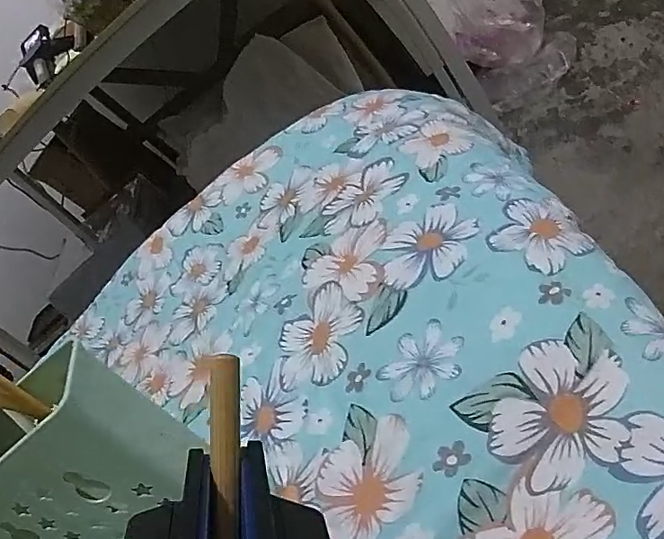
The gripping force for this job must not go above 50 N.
> distance camera the cloth at x=542, y=420
In cm, please. Leave out the unit.
22.7
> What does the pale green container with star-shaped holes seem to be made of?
Plastic
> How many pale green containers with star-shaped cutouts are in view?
Just one
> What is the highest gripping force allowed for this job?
The highest gripping force allowed is 50 N.
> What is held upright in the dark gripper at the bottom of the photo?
Stick
> Check whether pixel x=413, y=231 lies at a greater depth than pixel x=539, y=316. True or false?
true
> Based on this photo, what's the distance between the cloth at x=542, y=420 and pixel x=539, y=316? In cm, please. Leave out the unit.
5.7
> For this image, determine the depth of the pale green utensil holder at x=48, y=483. In cm, please. Leave out the unit.
21.5
